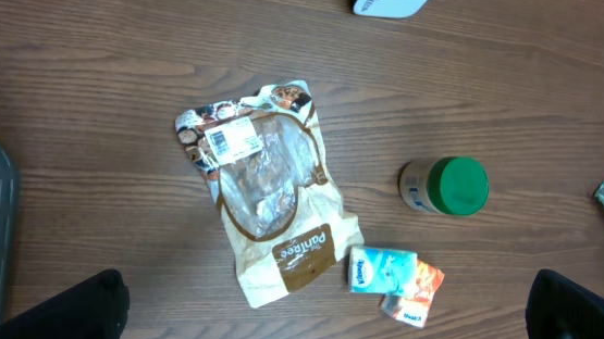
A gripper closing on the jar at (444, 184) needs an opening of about 60 mm.
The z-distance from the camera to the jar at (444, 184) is 376 mm.
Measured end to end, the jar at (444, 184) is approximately 100 mm.
